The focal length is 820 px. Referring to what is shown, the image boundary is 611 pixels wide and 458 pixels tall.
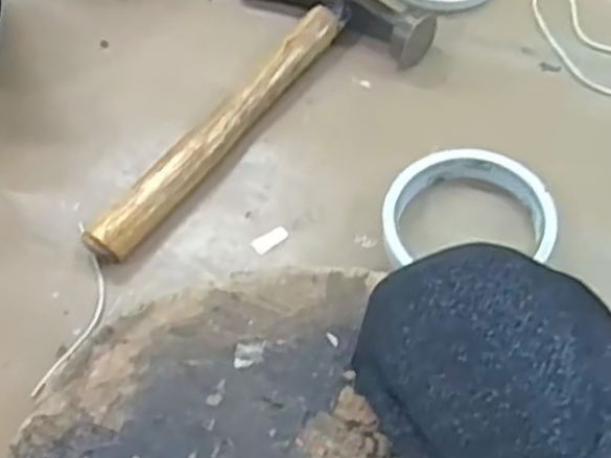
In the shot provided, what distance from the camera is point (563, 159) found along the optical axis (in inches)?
18.23

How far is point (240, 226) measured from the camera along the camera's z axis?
1.498ft

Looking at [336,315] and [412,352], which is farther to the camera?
[336,315]

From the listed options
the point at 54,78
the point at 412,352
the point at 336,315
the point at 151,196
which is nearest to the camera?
the point at 412,352

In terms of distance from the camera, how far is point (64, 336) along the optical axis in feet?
1.390

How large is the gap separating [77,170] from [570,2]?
317mm

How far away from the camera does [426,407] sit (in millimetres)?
340

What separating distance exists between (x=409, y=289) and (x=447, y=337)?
2.9cm

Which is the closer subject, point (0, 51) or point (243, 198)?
point (243, 198)

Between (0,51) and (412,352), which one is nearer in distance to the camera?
(412,352)

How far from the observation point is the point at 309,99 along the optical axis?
502 millimetres

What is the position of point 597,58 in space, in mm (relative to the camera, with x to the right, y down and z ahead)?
(176, -102, 489)

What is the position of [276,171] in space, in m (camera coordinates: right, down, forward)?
(-0.017, -0.033, 0.476)

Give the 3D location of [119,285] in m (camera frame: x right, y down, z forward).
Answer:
(-0.099, 0.030, 0.442)

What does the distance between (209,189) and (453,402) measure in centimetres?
19.9

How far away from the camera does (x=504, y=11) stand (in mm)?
512

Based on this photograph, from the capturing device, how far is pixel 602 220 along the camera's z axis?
1.433ft

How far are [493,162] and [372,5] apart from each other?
132 mm

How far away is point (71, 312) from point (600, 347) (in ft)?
0.867

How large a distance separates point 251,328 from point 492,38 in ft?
0.796

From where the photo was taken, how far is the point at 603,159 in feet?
1.506

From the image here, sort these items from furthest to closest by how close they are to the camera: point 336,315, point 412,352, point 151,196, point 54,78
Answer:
point 54,78
point 151,196
point 336,315
point 412,352

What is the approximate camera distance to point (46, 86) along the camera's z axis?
52.0cm
